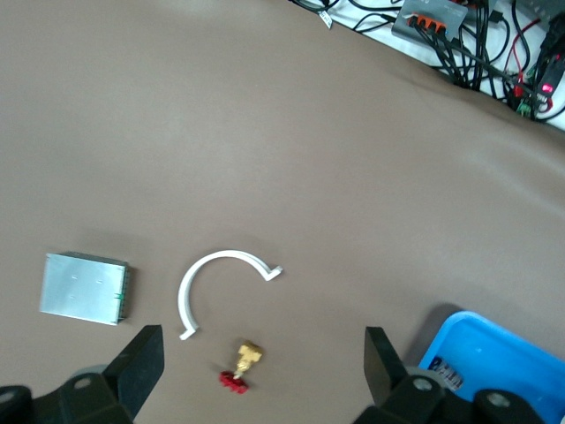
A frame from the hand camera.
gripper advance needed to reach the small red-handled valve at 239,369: 0.37 metres.
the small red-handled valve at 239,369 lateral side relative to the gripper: Left.
